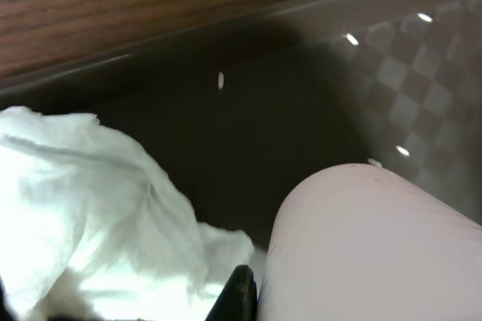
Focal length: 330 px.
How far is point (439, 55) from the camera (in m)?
0.146
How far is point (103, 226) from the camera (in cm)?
10.5
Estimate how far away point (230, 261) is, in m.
0.109
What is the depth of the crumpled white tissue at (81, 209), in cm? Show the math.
Actual span: about 6.5 cm
Opposite edges: (4, 302), (138, 143)
Apparent span = sqrt((138 - 4)^2 + (302 - 143)^2) = 208 px
Distance from the camera = focal length * actual span / apparent span = 330 * 6.5 / 208 = 10.3 cm
